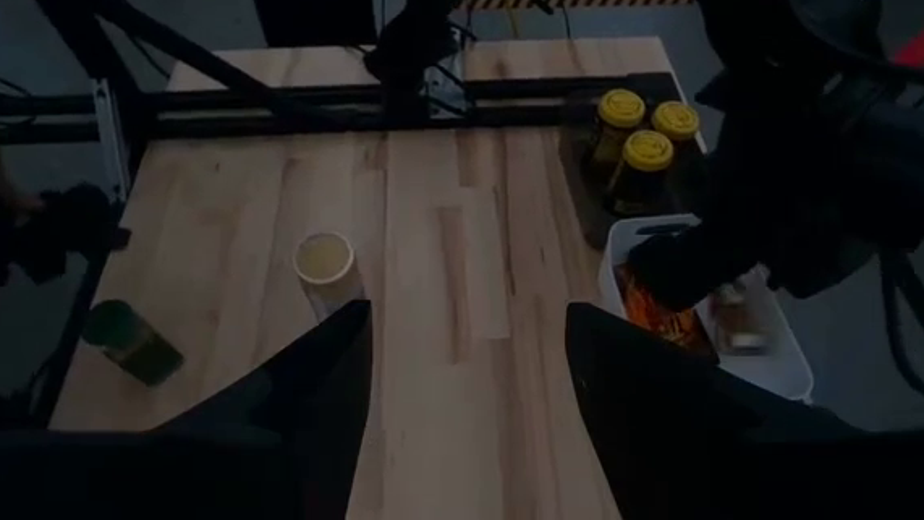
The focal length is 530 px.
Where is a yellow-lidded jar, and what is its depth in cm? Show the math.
Position in the image: (640, 177)
Opposite edges: (616, 168), (663, 181)
Size in the image = sqrt((663 - 616)**2 + (181 - 168)**2) = 49 px
Physical size ~ 5.5 cm
Distance from the camera = focal length * physical size / size in the image = 530 * 5.5 / 49 = 59.5 cm
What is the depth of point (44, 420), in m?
0.521
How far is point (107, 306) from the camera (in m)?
0.474
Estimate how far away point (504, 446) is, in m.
0.504
